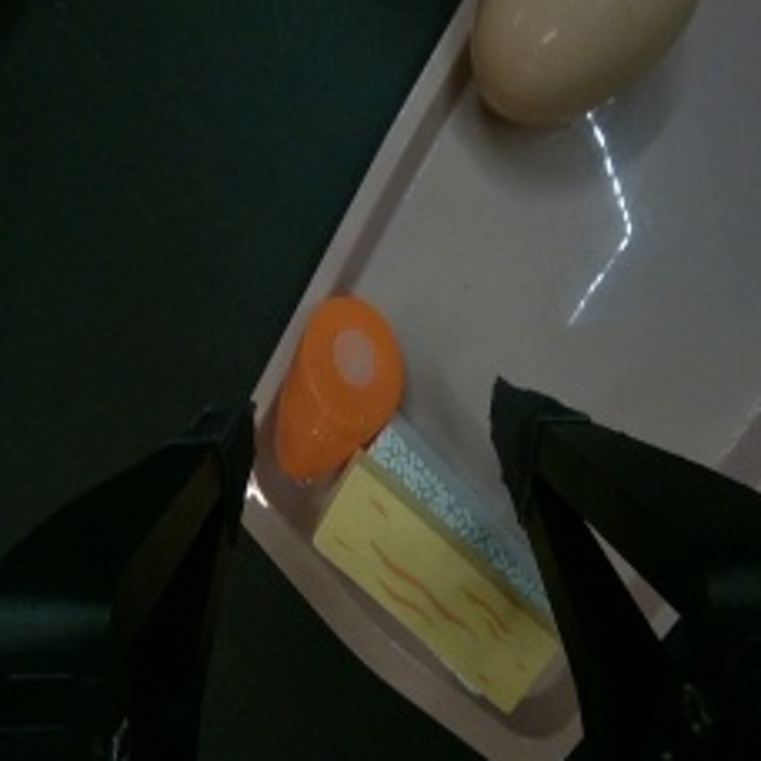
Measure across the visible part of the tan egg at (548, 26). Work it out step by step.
Actual size ≈ 5.8 cm
Endpoints: (472, 26), (682, 26)
Apparent size = 682 − 472 = 210 px
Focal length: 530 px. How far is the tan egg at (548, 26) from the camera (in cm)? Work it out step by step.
Depth = focal length × actual size / apparent size = 530 × 5.8 / 210 = 14.6 cm
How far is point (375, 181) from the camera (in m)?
0.186
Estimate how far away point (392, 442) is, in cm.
17.8
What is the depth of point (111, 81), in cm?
20.7
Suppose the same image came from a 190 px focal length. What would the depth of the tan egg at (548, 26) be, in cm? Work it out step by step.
Depth = focal length × actual size / apparent size = 190 × 5.8 / 210 = 5.2 cm
